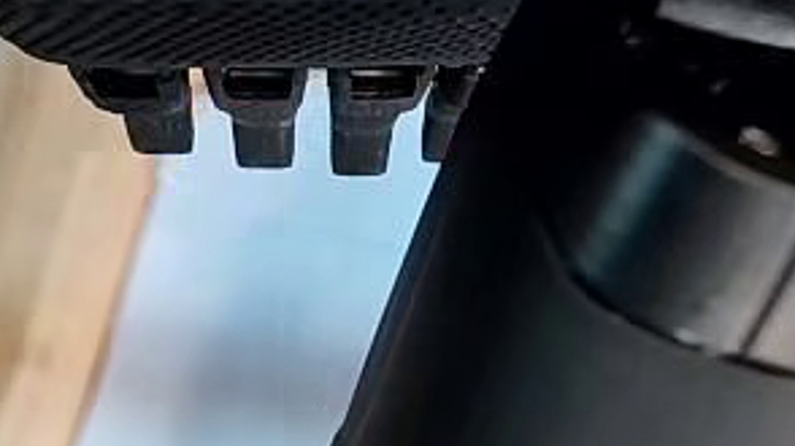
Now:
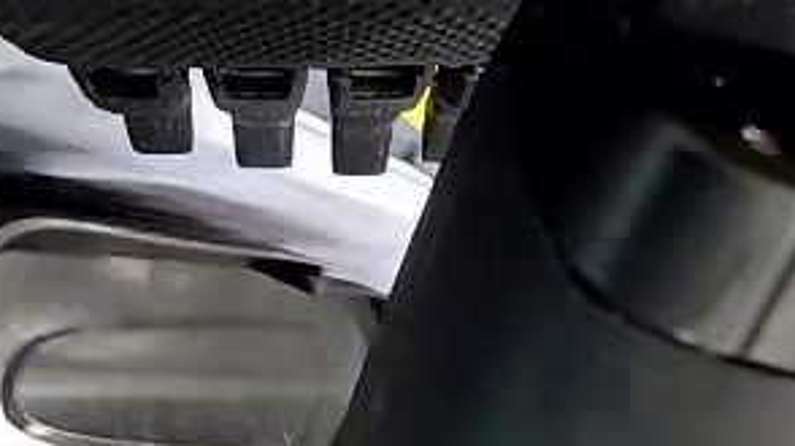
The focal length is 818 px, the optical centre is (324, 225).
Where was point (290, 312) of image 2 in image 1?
hidden
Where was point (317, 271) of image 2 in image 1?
hidden
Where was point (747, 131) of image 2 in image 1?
on the gripper
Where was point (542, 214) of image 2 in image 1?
on the gripper
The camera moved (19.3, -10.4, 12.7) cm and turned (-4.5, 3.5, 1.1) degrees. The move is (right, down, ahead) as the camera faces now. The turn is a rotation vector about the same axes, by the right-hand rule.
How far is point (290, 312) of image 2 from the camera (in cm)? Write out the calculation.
Same point in image 1: hidden, so can't triangulate
Depth by eye ≈ 41.0 cm
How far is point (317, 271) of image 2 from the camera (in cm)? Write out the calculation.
Same point in image 1: hidden, so can't triangulate
Depth by eye ≈ 42.2 cm
